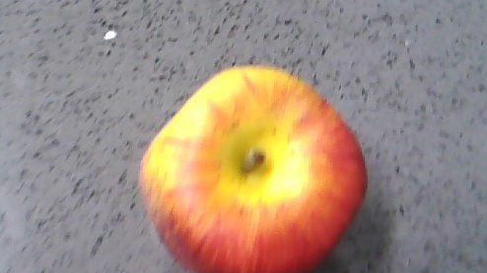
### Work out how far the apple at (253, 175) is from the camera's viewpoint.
The depth is 15.1 cm.

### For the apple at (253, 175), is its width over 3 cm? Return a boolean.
True

